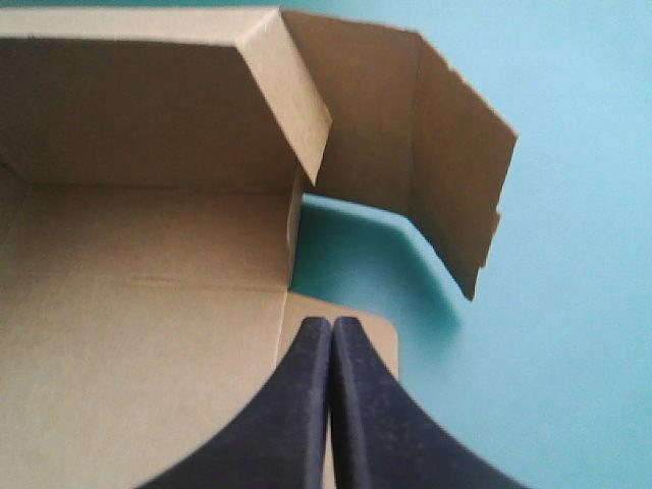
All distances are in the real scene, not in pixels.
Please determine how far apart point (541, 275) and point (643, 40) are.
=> About 31.4 cm.
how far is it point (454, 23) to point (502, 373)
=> About 38.3 cm.
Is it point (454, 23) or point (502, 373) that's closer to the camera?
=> Point (502, 373).
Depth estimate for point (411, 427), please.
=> About 7.5 cm.
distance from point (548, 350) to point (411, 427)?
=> About 32.8 cm.
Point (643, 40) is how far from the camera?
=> About 52.8 cm.
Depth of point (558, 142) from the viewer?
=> About 46.1 cm.
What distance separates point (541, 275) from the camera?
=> About 39.2 cm.
